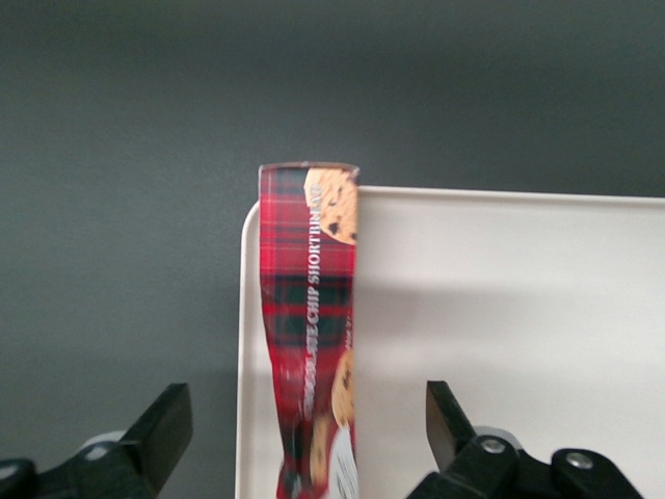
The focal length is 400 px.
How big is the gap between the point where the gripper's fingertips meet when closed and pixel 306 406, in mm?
11

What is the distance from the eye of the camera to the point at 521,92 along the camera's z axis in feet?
0.828

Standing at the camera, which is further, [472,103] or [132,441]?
[472,103]

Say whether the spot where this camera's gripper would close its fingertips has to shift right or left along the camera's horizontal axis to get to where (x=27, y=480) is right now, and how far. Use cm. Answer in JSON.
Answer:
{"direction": "left", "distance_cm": 6.1}

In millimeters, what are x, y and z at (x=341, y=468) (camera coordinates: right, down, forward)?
(3, 92, 174)

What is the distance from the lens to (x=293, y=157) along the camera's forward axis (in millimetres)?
252

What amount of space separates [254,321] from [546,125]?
221mm

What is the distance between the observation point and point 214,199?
0.828 ft

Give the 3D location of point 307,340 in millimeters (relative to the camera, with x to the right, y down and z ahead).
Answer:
(-12, 35, 164)

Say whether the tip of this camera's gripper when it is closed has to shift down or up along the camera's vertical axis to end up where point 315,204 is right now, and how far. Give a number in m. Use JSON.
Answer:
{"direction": "up", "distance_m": 0.073}

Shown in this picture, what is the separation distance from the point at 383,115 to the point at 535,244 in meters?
0.125

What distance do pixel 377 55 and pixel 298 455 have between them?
23.0 cm

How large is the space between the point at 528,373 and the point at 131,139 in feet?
0.951

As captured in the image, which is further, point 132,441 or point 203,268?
point 203,268

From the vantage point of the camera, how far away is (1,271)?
25.2 centimetres

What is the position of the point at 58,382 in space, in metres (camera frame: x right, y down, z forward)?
(-0.175, 0.080, 0.253)

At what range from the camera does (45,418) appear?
253 mm

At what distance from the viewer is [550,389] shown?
9.94 inches

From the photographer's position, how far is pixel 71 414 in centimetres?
25.4

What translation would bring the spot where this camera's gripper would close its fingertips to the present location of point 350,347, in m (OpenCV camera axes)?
(0.019, -0.013, 0.009)

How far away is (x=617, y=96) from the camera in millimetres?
252

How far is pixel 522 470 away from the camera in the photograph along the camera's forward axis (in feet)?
0.325

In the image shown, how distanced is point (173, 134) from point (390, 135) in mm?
136

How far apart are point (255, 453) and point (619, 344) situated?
240 mm

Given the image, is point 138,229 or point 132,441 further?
point 138,229
